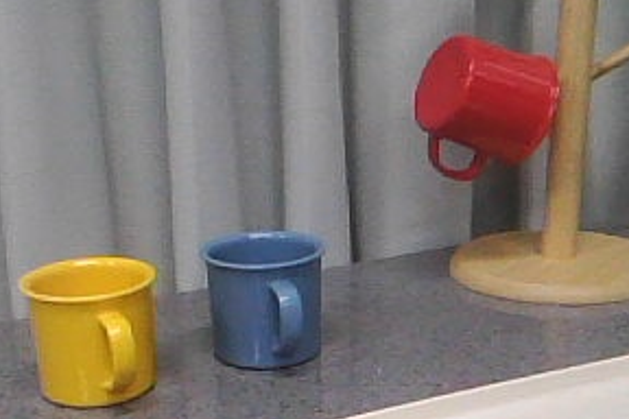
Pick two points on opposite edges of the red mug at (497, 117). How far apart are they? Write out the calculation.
True span ≈ 9.4 cm
Edges: (414, 94), (547, 131)
Apparent span = √((547 - 414)² + (131 - 94)²) = 138 px
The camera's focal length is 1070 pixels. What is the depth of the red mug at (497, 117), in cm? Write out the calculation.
Distance = focal length × true span / apparent span = 1070 × 9.4 / 138 = 72.9 cm
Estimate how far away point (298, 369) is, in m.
0.646
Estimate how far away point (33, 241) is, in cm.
74.5
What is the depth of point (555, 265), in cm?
77.8
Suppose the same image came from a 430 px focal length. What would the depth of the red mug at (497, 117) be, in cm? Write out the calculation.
Distance = focal length × true span / apparent span = 430 × 9.4 / 138 = 29.3 cm
